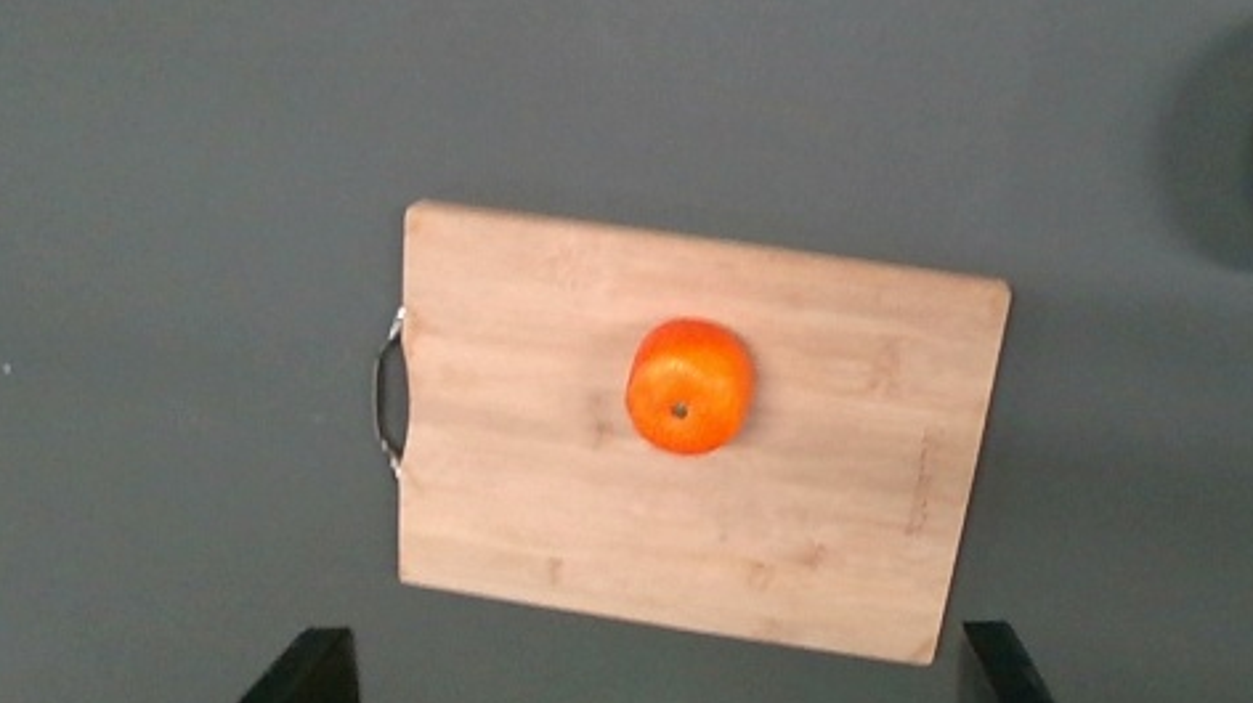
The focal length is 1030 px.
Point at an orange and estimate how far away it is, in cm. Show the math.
Pixel: (694, 370)
Edges: (674, 449), (706, 323)
Apparent size = sqrt((706 - 674)^2 + (449 - 323)^2) = 130 px
True size ≈ 6.8 cm
Distance = focal length * true size / apparent size = 1030 * 6.8 / 130 = 53.9 cm
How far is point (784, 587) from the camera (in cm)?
60.9
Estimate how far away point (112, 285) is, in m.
0.606
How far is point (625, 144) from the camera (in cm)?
55.5
